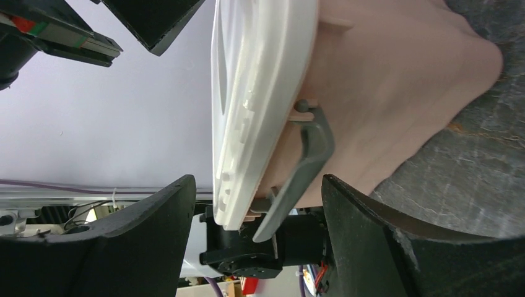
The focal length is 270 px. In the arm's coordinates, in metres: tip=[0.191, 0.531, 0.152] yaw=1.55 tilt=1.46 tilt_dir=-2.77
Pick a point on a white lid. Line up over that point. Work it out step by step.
White lid: at (265, 30)
Where the gripper would land: (451, 187)
Error right in the image ≈ 0.065 m, ignoring height (the point only appears left of the landing spot because of the viewpoint)
Error up in the image ≈ 0.043 m
Image right, in the arm's axes = (cos(yaw), sin(yaw)) = (cos(1.55), sin(1.55)) = (0.021, 1.000)
Image up, in the arm's axes = (-sin(yaw), cos(yaw)) = (-1.000, 0.021)
Move = error right × image right + error up × image up = 0.065 × (0.021, 1.000) + 0.043 × (-1.000, 0.021) = (-0.042, 0.066) m
Target = tip + move = (0.191, 0.531) + (-0.042, 0.066) = (0.149, 0.597) m
Distance to move = √((-0.042)² + 0.066²) = 0.078 m
Lined up to begin with (within 0.02 m)? 0.078 ≥ 0.02, so no
